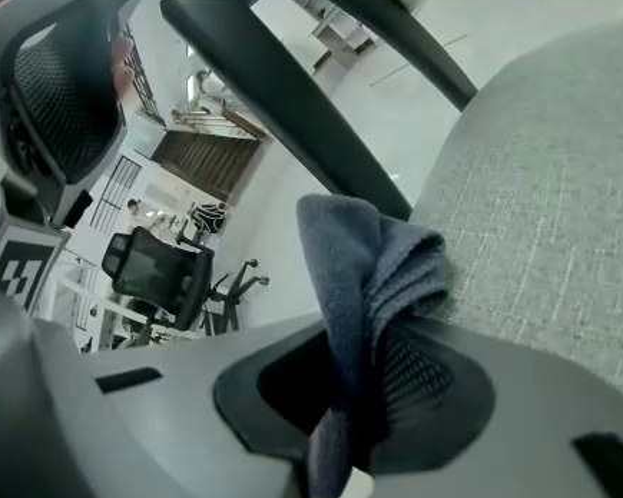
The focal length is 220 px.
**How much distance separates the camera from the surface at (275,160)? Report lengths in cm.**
226.6

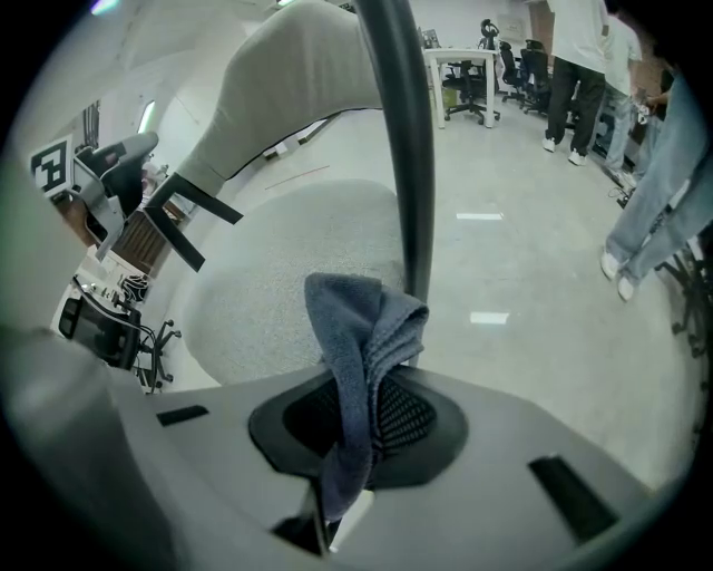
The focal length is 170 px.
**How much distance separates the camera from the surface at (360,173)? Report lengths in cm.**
116.7

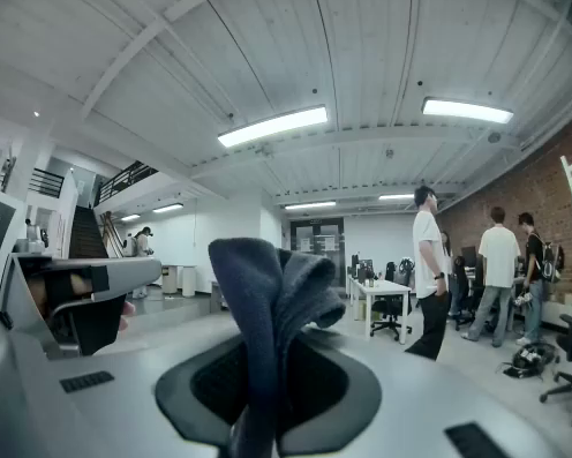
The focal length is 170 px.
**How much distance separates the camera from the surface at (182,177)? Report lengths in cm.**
280.9

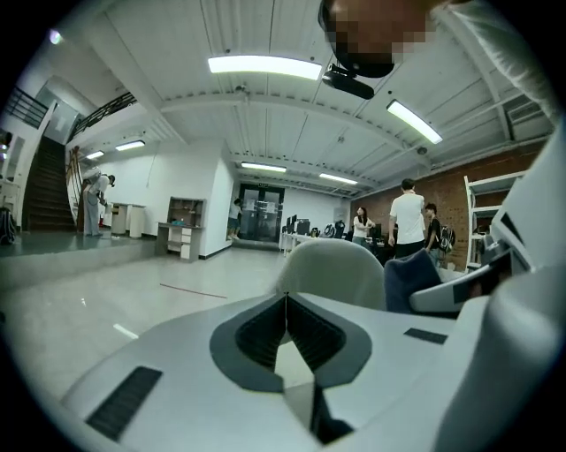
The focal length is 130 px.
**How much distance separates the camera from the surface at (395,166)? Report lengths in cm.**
275.8

